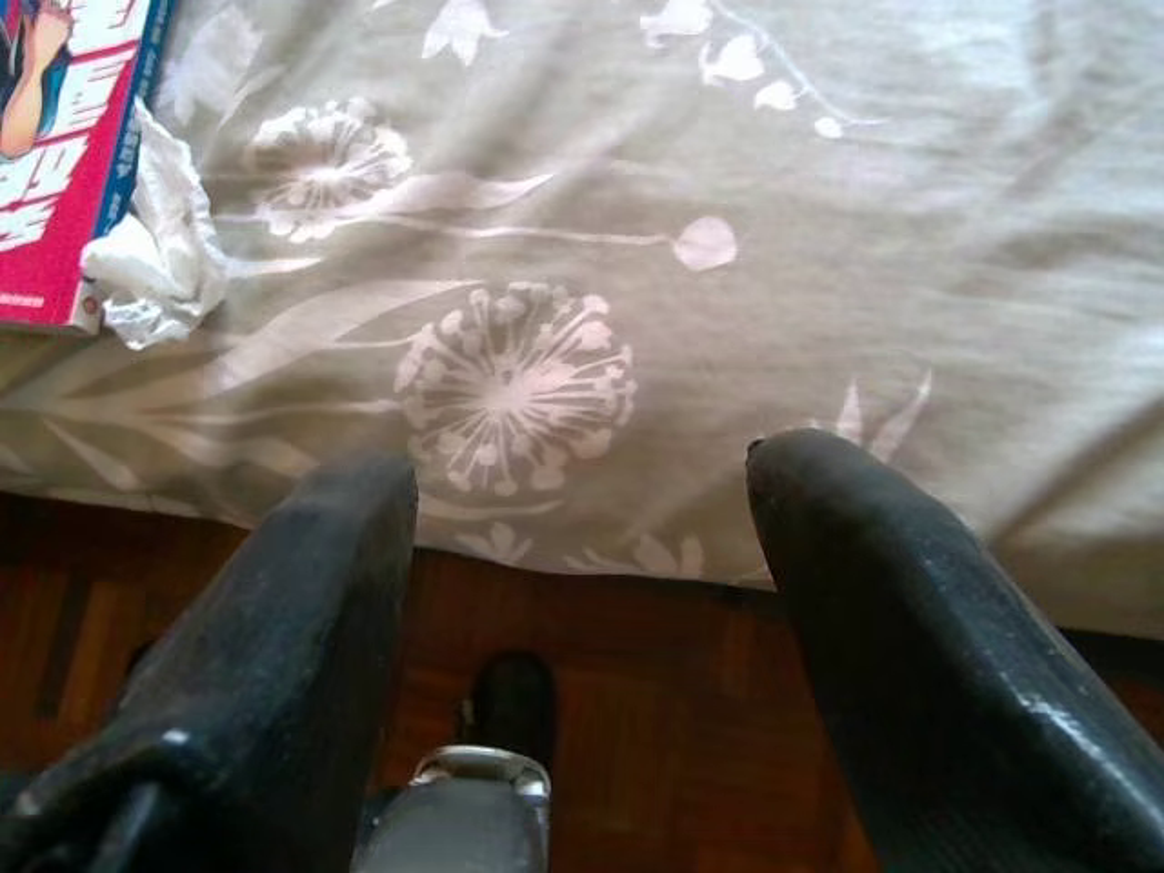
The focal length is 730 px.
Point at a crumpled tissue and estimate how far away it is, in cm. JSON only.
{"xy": [160, 255], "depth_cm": 26.6}
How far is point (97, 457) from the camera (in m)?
0.307
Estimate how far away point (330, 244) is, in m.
0.276
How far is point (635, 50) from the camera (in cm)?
27.9
